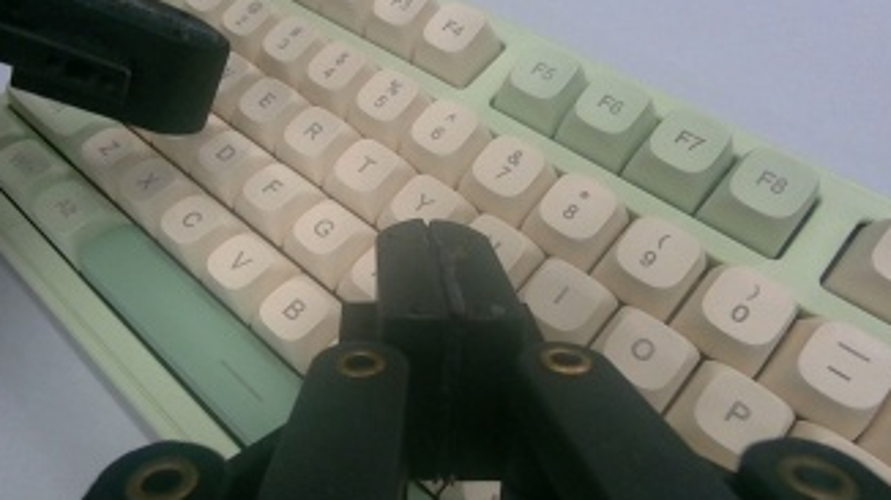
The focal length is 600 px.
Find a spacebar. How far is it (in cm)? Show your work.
Pixel: (230, 370)
Opposite edges: (161, 356), (215, 302)
Size in the image = sqrt((215 - 161)^2 + (356 - 302)^2) = 76 px
Real size: about 1.7 cm
Depth = focal length * real size / size in the image = 600 * 1.7 / 76 = 13.4 cm
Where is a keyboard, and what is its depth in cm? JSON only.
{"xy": [758, 282], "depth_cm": 11.4}
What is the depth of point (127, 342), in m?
0.14
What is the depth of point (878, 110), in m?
0.18
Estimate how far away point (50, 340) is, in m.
0.16
